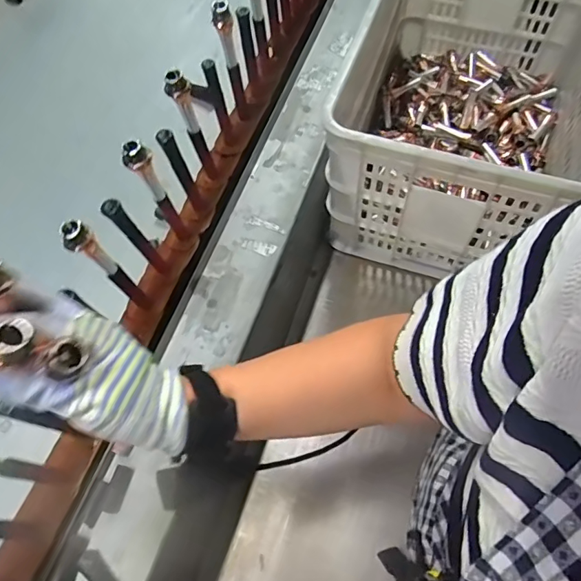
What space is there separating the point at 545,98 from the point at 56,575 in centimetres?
107.2

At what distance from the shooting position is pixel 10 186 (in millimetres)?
701

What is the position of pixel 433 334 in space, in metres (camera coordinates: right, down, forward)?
(0.096, 0.029, 0.314)

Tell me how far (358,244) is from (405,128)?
300mm

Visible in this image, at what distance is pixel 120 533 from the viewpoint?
0.51 meters

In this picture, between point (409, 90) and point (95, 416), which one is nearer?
point (95, 416)

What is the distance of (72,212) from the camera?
728mm

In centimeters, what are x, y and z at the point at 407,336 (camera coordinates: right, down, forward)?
(8.7, 3.4, 34.8)

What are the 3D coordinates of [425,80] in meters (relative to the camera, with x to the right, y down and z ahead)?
(0.289, -0.449, 0.995)

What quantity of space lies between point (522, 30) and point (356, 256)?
0.61m

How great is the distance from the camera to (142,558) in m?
0.50

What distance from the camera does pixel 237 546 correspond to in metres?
0.66

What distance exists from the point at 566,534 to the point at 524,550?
28 millimetres

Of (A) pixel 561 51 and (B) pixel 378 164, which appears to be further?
(A) pixel 561 51

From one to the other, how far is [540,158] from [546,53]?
0.28 m

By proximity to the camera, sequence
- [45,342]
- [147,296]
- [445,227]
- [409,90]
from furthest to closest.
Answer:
[409,90], [445,227], [147,296], [45,342]

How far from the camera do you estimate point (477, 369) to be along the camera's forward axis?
248 millimetres

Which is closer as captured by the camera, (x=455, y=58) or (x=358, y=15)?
(x=358, y=15)

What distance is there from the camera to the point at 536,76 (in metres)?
0.97

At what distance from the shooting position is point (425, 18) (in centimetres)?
101.4

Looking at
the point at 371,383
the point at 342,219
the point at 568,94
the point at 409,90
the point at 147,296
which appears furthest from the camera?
the point at 409,90

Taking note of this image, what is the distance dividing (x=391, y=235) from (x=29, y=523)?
0.58 m

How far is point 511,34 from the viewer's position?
96.1cm
